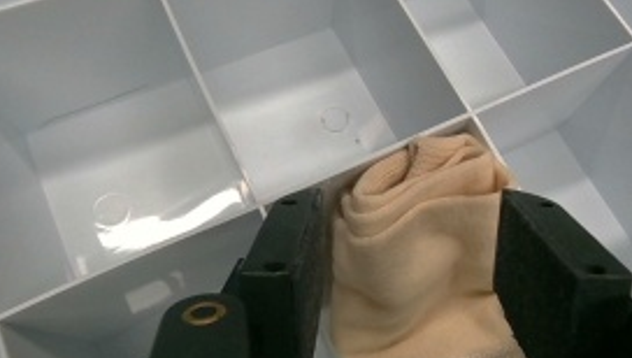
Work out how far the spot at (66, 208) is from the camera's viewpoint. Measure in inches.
About 7.0 inches

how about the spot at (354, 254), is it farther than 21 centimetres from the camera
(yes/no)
No

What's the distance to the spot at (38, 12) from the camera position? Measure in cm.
About 14.8 centimetres

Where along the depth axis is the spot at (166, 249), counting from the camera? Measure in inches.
About 4.8 inches

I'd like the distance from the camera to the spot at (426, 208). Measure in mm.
About 123 millimetres

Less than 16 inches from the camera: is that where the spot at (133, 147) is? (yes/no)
Yes

